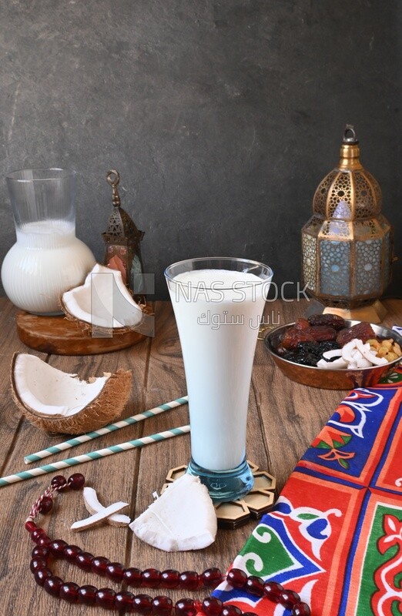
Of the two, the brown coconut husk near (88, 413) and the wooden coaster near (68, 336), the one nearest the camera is the brown coconut husk.
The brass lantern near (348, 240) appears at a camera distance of 1089 mm.
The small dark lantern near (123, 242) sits 1114 mm from the camera.
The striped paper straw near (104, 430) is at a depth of 882 mm.
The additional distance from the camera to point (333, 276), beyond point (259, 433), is 222 mm.
